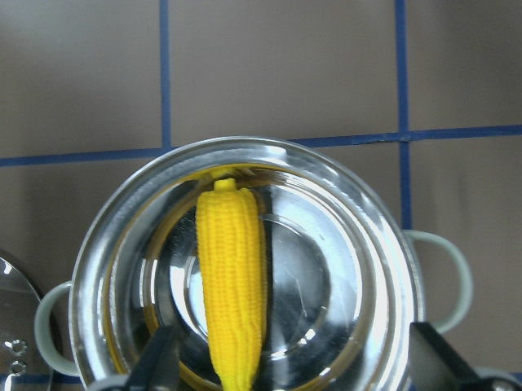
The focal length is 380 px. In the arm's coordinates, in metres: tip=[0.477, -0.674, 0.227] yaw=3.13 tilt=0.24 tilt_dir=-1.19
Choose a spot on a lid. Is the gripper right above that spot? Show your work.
Lid: at (345, 300)
Spot straight below the gripper: (297, 282)
Error right in the picture ≈ 0.040 m
Error up in the picture ≈ -0.014 m
Picture right, in the arm's axes = (cos(yaw), sin(yaw)) = (cos(3.13), sin(3.13)) = (-1.000, 0.012)
Picture up, in the arm's axes = (-sin(yaw), cos(yaw)) = (-0.012, -1.000)
Move = error right · picture right + error up · picture up = 0.040 · (-1.000, 0.012) + (-0.014) · (-0.012, -1.000) = (-0.040, 0.014) m
Goal = tip + move = (0.477, -0.674) + (-0.040, 0.014) = (0.437, -0.660) m
Distance to move = √((-0.040)² + 0.014²) = 0.042 m
Lined up (within 0.02 m)? 0.042 ≥ 0.02, so no
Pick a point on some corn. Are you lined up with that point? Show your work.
Corn: at (229, 228)
Spot straight below the gripper: (297, 282)
Error right in the picture ≈ -0.051 m
Error up in the picture ≈ 0.049 m
Picture right, in the arm's axes = (cos(yaw), sin(yaw)) = (cos(3.13), sin(3.13)) = (-1.000, 0.012)
Picture up, in the arm's axes = (-sin(yaw), cos(yaw)) = (-0.012, -1.000)
Move = error right · picture right + error up · picture up = -0.051 · (-1.000, 0.012) + 0.049 · (-0.012, -1.000) = (0.050, -0.050) m
Goal = tip + move = (0.477, -0.674) + (0.050, -0.050) = (0.527, -0.724) m
Distance to move = √(0.050² + (-0.050)²) = 0.071 m
Lined up (within 0.02 m)? 0.071 ≥ 0.02, so no
